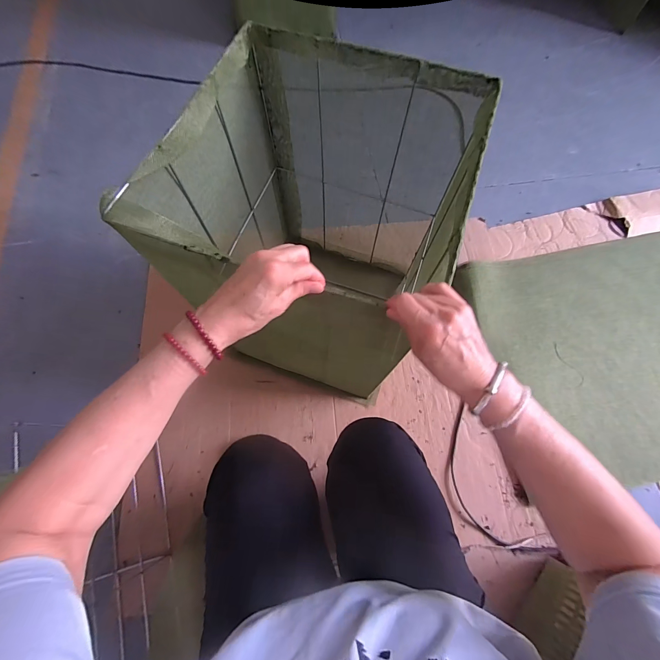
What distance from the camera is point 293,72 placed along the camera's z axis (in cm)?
53.8

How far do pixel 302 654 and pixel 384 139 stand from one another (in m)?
0.716

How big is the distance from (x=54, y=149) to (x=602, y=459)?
1.968m

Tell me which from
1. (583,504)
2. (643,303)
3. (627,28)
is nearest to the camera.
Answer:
(583,504)

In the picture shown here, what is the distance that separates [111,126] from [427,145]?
1.258 metres

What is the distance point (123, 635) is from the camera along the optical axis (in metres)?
0.681

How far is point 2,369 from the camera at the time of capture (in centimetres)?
87.8

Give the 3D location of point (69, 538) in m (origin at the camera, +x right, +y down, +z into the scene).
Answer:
(-0.199, 0.160, 0.241)

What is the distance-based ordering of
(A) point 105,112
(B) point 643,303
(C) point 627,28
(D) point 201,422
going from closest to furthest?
1. (D) point 201,422
2. (B) point 643,303
3. (A) point 105,112
4. (C) point 627,28

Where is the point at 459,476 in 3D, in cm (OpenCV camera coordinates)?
(32.3, 36.6, 78.5)

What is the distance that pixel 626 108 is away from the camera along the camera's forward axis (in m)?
1.219

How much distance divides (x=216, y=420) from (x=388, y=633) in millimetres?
671

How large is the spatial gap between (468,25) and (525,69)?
0.356 m

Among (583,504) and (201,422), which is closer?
(583,504)

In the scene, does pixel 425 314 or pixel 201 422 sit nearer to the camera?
pixel 425 314

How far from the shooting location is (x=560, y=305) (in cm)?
94.3

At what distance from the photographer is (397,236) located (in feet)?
3.079

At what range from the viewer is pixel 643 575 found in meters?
0.250

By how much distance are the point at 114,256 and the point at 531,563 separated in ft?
4.735

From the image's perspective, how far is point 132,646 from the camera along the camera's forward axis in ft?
2.217

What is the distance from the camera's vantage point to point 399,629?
0.263 metres

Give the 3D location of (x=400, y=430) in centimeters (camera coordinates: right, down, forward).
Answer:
(10.2, 14.4, 45.4)

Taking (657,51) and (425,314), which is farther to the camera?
(657,51)
